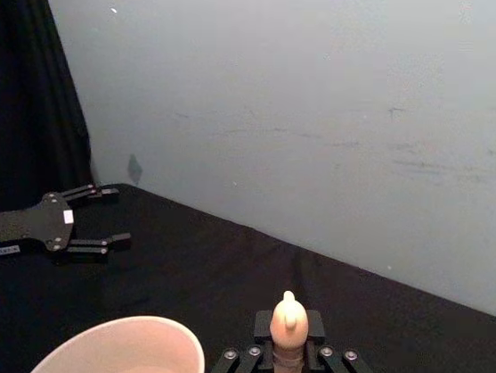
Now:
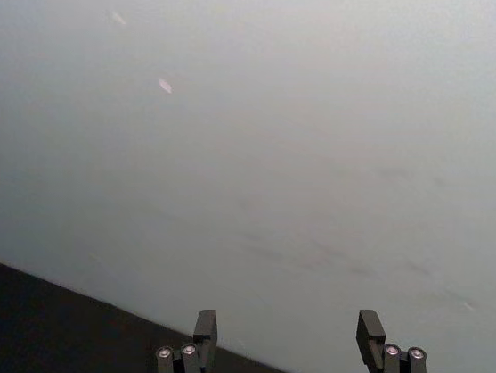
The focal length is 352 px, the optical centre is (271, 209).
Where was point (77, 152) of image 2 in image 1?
[212, 79]
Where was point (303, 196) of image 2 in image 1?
[473, 92]
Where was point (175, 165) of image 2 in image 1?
[312, 76]
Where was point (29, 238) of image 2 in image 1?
[176, 170]
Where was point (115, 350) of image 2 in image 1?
[262, 267]
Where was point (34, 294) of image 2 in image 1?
[185, 219]
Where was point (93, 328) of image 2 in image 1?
[240, 248]
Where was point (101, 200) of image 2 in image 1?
[237, 125]
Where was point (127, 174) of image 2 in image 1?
[261, 94]
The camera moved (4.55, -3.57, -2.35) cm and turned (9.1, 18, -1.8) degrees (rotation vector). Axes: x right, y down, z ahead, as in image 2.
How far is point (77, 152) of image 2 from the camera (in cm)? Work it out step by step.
Same point in image 1: (212, 79)
Lens distortion: small
With the camera's turn undone = (212, 79) rotated by (-9.1, -18, 1.8) degrees = (97, 126)
Parallax in y = 126 − 152 = -26 px
Pixels from centre = 126 − 209 = -83 px
Depth = (focal length × move down − pixels from centre × move ahead) ÷ parallax = (352 × (-3.57) − (-83) × (-2.35)) ÷ (-26) = (-1256.64 − 195.05) ÷ (-26) = -1451.69 ÷ (-26) = 55.8 cm
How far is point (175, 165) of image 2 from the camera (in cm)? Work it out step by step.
Same point in image 1: (312, 76)
Lens distortion: small
With the camera's turn undone = (312, 76) rotated by (-9.1, -18, 1.8) degrees = (204, 136)
Parallax in x = 204 − 175 = 29 px
Pixels from centre = 204 − 271 = -67 px
Depth = (focal length × move right − pixels from centre × move ahead) ÷ parallax = (352 × 4.55 − (-67) × (-2.35)) ÷ 29 = (1601.6 − 157.45) ÷ 29 = 1444.15 ÷ 29 = 49.8 cm
